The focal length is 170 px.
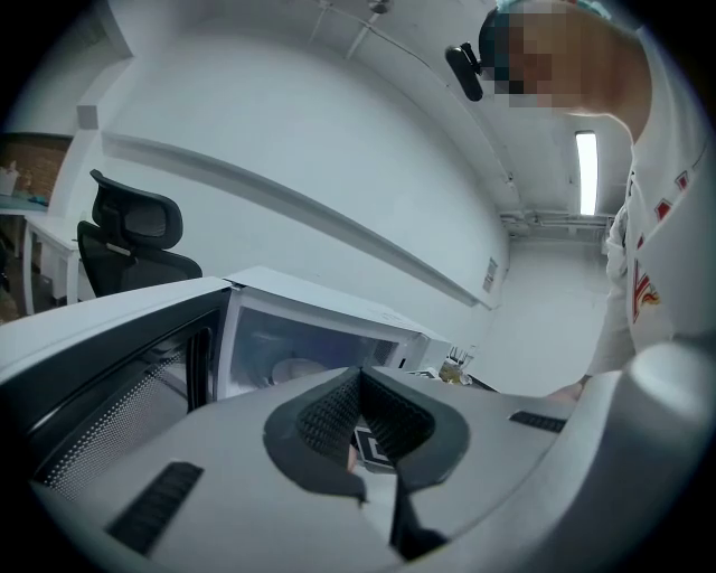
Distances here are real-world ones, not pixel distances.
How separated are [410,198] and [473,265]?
1425 millimetres

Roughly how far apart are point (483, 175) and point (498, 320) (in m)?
2.528

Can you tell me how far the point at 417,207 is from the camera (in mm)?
1487

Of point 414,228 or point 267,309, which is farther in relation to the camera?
point 414,228

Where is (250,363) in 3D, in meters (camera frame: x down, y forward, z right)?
(0.174, 0.322, -0.242)

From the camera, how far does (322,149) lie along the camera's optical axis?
1.034 m

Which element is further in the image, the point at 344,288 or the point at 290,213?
the point at 344,288

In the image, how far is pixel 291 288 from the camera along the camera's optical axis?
0.296m

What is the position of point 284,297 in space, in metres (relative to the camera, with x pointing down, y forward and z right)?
(0.015, 0.220, -0.100)

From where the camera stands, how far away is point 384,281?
65.66 inches

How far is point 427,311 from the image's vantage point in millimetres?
2040

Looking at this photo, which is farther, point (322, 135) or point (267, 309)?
point (322, 135)

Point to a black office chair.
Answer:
[129,229]

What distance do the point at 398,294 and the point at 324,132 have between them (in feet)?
5.345

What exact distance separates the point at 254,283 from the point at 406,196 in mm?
1565

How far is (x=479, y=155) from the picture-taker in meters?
1.552

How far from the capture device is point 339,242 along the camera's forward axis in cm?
139.0

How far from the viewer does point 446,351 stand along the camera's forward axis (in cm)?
33.0
